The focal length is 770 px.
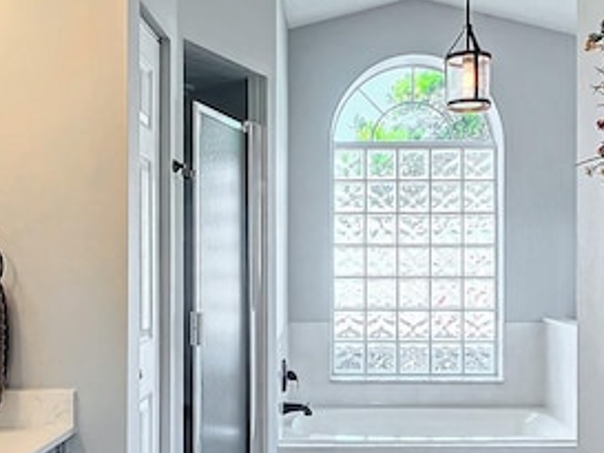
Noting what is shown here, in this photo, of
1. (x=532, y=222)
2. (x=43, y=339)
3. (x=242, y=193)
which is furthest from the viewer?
(x=532, y=222)

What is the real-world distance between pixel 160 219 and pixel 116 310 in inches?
24.1

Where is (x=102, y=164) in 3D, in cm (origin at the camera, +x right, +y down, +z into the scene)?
(-61, -19, 241)

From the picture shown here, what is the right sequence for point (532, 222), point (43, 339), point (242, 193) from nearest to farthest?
point (43, 339), point (242, 193), point (532, 222)

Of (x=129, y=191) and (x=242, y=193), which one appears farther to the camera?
(x=242, y=193)

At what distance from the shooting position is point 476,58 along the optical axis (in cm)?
349

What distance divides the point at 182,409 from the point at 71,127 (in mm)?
1285

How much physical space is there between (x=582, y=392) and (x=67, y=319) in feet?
5.36

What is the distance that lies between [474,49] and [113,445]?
233cm

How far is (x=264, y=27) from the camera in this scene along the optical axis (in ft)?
12.3

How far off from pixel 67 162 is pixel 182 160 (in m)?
0.84

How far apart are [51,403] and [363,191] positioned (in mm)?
3138

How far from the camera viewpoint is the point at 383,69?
17.0ft

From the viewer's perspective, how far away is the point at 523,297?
4962mm

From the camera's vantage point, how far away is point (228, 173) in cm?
361

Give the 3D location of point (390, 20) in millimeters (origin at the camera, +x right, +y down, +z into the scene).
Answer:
(588, -1348, 5127)

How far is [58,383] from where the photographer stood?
2.40m

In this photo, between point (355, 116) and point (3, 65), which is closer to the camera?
point (3, 65)

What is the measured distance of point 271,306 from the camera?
383cm

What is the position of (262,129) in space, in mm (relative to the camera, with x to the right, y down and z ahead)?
(-190, -469, 3790)

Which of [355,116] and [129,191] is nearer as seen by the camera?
[129,191]

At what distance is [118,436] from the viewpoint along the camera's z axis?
7.83 ft

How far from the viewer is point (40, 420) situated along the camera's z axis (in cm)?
238
